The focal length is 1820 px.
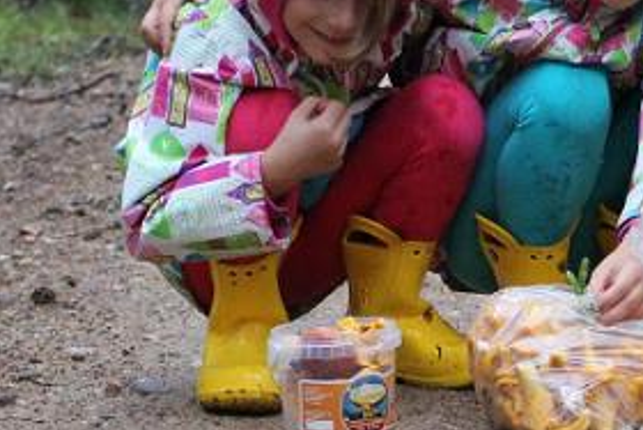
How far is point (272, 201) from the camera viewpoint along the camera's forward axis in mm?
3297

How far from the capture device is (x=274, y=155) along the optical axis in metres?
3.22

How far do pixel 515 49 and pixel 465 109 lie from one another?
0.50 ft

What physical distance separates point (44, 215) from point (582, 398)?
3108 millimetres

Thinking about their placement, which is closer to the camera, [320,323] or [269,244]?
[269,244]

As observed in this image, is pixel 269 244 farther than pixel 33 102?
No

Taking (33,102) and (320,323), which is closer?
(320,323)

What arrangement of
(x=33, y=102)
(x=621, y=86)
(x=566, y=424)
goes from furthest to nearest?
(x=33, y=102)
(x=621, y=86)
(x=566, y=424)

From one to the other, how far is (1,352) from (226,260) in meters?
0.79

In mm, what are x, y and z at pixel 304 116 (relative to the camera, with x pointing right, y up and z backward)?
(-30, 173, -3207)

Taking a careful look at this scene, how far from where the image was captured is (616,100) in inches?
139

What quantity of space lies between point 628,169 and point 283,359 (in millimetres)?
923

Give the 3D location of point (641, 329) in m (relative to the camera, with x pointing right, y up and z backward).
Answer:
(0.54, -0.19, -3.03)

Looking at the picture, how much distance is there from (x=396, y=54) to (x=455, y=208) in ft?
1.13

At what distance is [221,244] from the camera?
3.34 meters

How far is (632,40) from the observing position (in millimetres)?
3386

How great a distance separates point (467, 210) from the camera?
3.58 m

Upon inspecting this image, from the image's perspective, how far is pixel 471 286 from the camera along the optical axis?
3787mm

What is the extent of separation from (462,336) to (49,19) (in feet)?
30.5

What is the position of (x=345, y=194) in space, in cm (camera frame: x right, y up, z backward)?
(5, 4, -355)

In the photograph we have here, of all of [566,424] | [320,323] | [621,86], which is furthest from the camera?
[320,323]

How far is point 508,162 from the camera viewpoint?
134 inches

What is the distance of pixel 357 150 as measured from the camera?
11.5 feet
